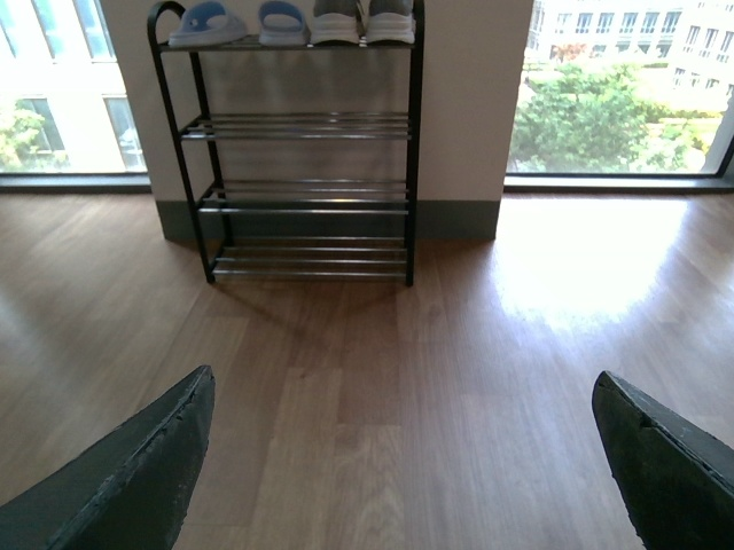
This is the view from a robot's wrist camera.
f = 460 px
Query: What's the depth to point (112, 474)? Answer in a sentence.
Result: The camera is separated from point (112, 474) by 6.6 cm.
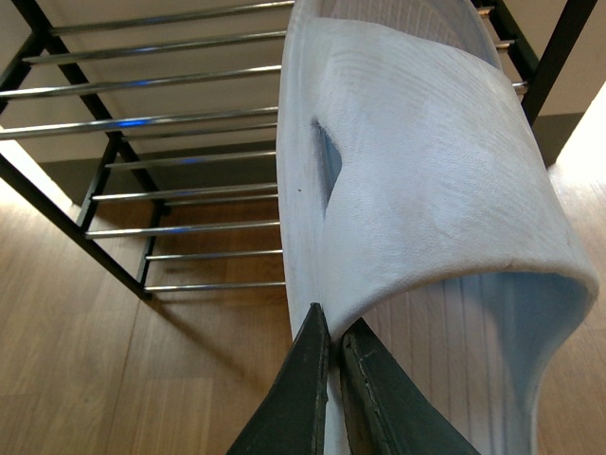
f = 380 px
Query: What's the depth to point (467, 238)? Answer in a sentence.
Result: The camera is separated from point (467, 238) by 7.8 cm.
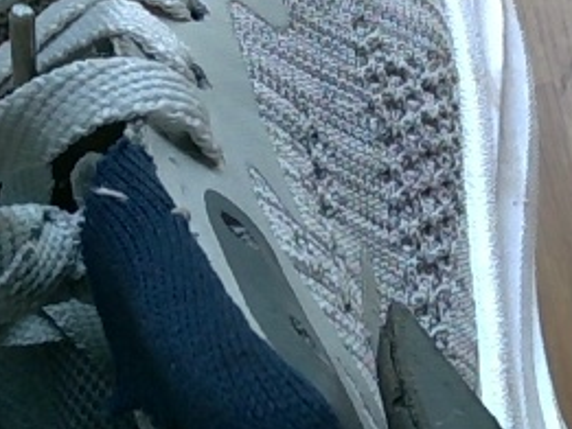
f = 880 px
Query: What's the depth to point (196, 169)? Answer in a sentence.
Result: The camera is separated from point (196, 169) by 8.7 cm.
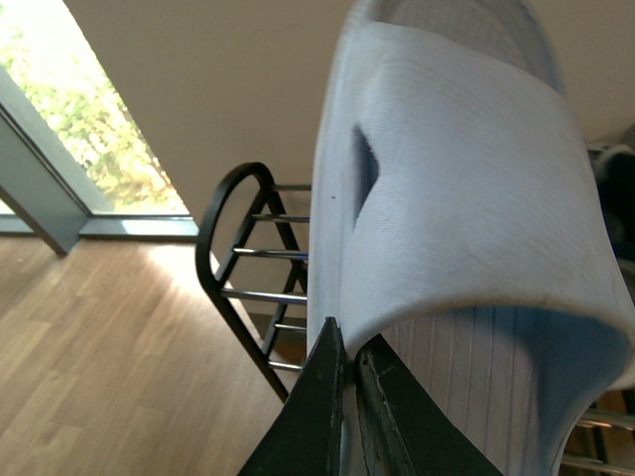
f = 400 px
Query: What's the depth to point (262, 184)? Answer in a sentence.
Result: The camera is separated from point (262, 184) by 50.0 cm.
